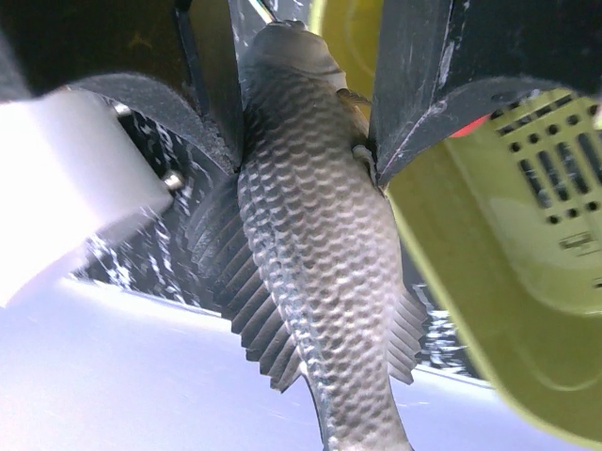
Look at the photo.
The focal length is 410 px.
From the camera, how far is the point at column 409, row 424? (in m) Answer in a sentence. I'd estimate 0.481 meters.
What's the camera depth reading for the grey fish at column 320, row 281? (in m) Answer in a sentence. The grey fish at column 320, row 281 sits about 0.118 meters away.
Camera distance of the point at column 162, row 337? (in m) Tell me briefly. Depth: 0.678 meters.
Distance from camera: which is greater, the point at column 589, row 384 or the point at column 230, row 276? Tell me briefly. Looks like the point at column 589, row 384.
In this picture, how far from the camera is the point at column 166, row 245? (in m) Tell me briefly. Roughly 0.672 meters.
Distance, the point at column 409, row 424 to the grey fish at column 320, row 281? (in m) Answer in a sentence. It's about 0.442 meters.
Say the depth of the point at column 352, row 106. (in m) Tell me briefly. Approximately 0.143 meters.
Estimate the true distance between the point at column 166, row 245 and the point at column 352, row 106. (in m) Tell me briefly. Looks like 0.585 meters.
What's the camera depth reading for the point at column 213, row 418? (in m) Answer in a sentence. Its depth is about 0.517 meters.
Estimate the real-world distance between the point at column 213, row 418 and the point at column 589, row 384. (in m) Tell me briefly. Somewhere around 0.412 meters.
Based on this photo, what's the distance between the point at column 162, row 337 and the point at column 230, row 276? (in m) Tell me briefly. Around 0.610 meters, point to point.
